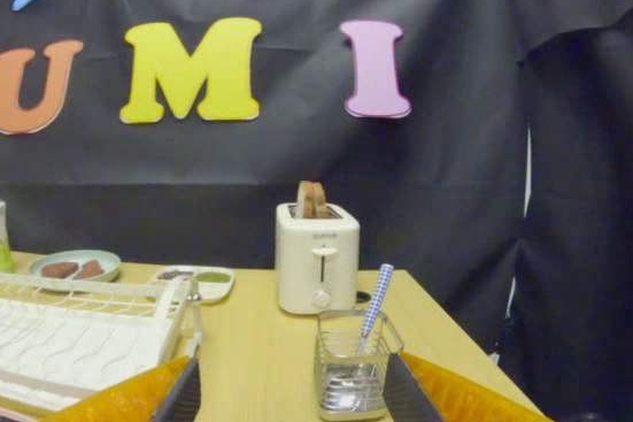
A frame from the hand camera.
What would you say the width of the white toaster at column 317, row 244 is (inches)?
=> about 4.9 in
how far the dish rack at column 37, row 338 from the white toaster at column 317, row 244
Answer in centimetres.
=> about 43.2 cm
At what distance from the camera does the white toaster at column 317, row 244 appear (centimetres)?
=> about 53.7 cm
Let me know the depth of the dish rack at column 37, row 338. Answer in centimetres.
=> about 37.7 cm
